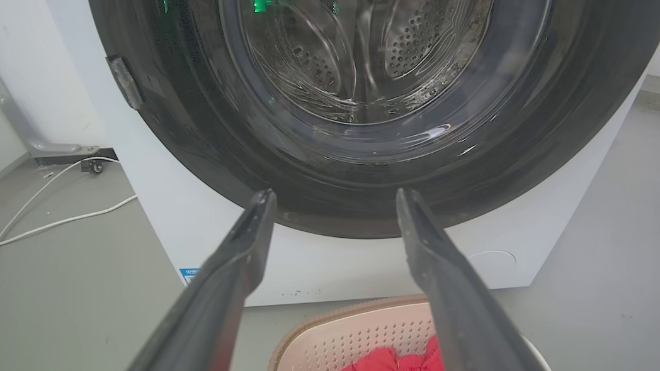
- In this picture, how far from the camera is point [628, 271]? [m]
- 0.592 metres, roughly.
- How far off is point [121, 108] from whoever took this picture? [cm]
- 31.9 centimetres or so.
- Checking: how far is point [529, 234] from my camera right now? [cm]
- 46.1 centimetres, roughly.
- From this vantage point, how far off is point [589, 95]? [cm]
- Estimated at 28.4 centimetres.
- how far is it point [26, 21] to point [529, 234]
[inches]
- Around 48.6 inches, point to point.
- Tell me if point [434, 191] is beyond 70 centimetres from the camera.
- no
